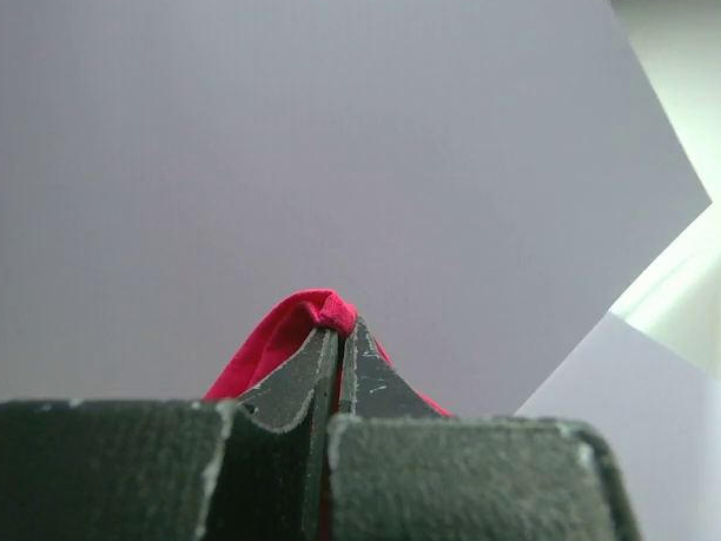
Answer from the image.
[request] How far is pixel (396, 487) from where the picture was taken? Tell me briefly.
[reply] 1.2 in from the camera.
[request] Give me the depth of the red cloth at (284, 331). Tell me briefly.
[reply] 7.1 in, roughly.
[request] quick check: pixel (103, 340) or pixel (392, 285) closer to cam? Tell me briefly.
[reply] It's pixel (103, 340).
[request] i need the depth for pixel (698, 32)
Tell me briefly.
[reply] Approximately 56.5 in.
[request] How do pixel (210, 298) and pixel (39, 453) compare, which is closer to the camera? Tell me briefly.
[reply] Pixel (39, 453), it seems.
[request] What depth does the camera see pixel (455, 54) at? Tell me briefly.
[reply] About 27.5 in.
